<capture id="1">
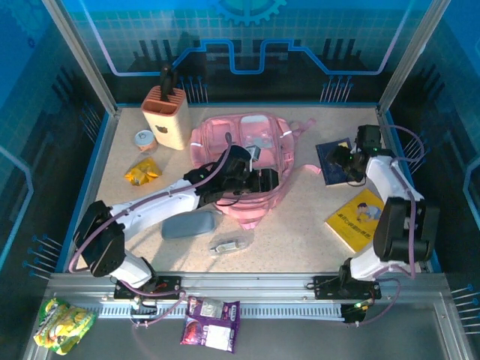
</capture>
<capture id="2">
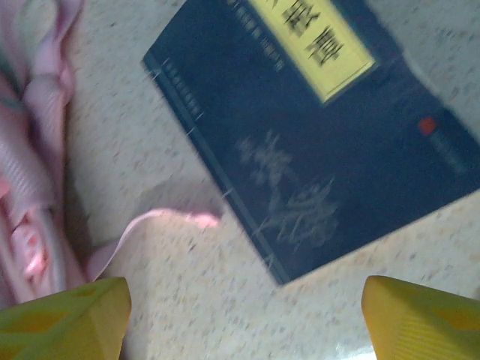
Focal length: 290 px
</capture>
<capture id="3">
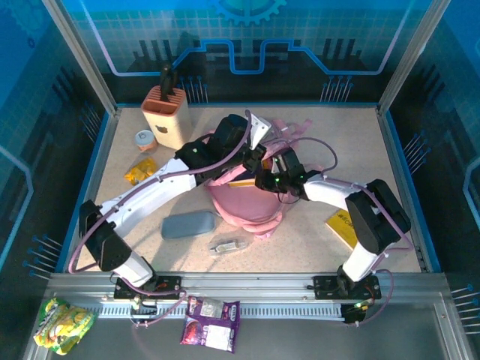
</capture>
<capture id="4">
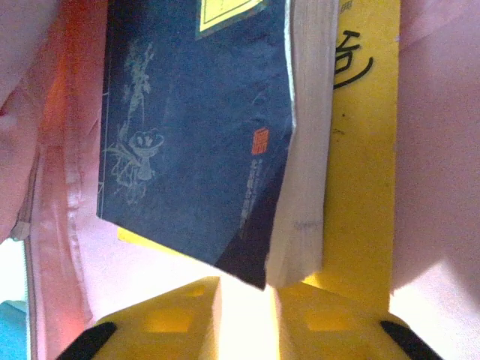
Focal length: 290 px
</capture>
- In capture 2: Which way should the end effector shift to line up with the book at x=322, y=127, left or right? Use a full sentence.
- Relative to my fingers, the book at x=322, y=127 is on my right.
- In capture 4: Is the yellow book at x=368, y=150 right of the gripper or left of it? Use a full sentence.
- To reach the yellow book at x=368, y=150, the hand has to go right.
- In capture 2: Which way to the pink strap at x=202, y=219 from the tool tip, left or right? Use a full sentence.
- With the gripper as reference, the pink strap at x=202, y=219 sits to the left.
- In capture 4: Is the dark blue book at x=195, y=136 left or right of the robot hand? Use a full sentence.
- Relative to the gripper, the dark blue book at x=195, y=136 is on the left.
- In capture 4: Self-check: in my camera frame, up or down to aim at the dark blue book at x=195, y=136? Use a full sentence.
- Pointing the TCP at the dark blue book at x=195, y=136 means moving it in the image up.
